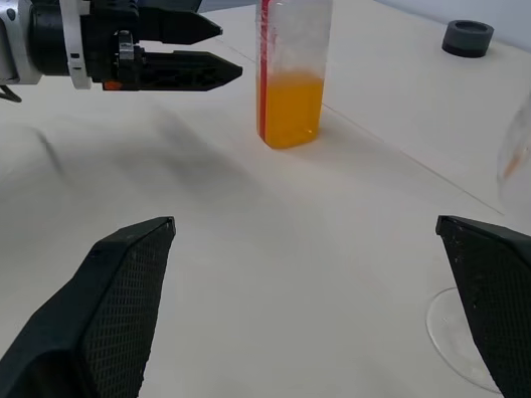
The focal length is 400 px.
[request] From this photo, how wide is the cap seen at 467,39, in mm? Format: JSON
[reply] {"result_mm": 62}
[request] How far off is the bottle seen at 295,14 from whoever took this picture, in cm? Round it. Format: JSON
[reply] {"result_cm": 31}
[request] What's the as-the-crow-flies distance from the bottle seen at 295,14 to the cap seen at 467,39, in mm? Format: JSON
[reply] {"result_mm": 388}
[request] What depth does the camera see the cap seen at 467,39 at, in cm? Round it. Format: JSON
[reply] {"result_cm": 57}
